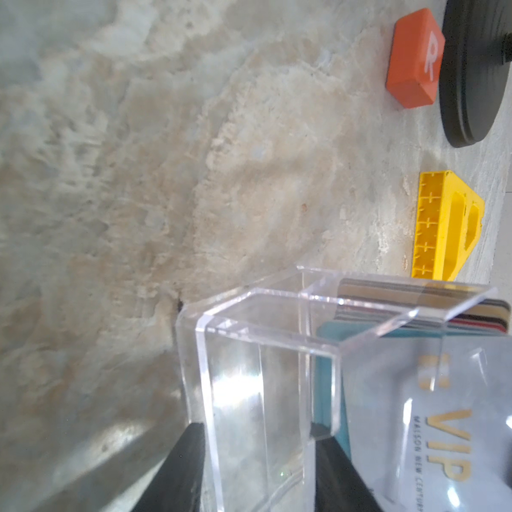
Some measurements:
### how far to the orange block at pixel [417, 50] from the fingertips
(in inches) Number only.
7.8

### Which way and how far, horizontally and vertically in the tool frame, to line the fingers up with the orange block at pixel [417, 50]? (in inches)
3.7 right, then 4.7 up

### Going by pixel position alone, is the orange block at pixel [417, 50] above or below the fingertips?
above

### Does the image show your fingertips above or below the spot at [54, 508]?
above

